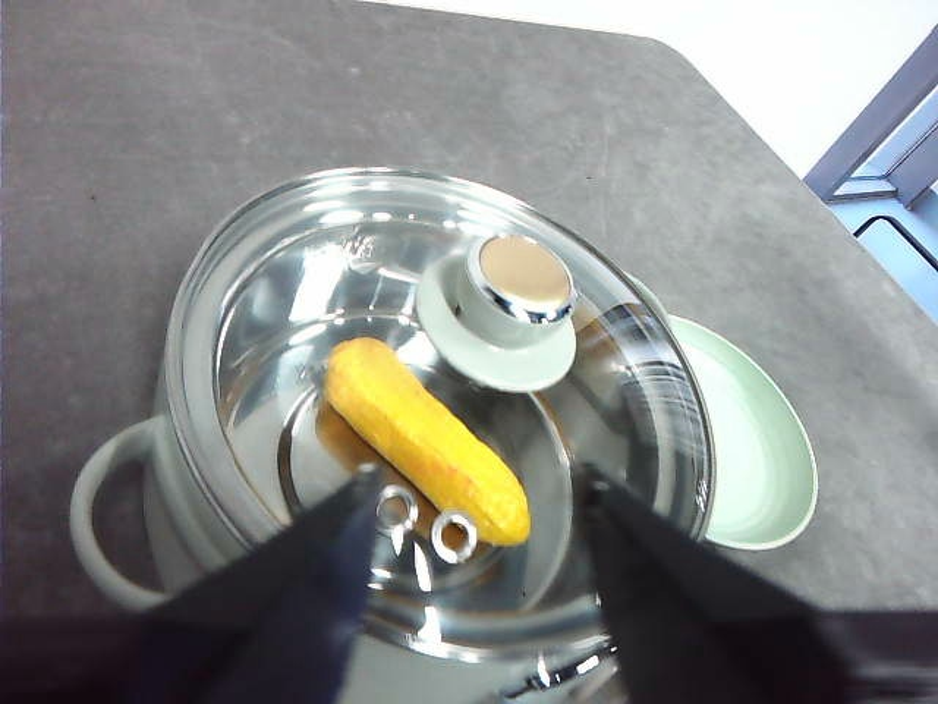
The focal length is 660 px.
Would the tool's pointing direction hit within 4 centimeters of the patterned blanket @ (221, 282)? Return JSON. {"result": null}
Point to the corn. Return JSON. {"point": [427, 437]}
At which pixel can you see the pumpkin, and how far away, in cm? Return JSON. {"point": null, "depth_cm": null}
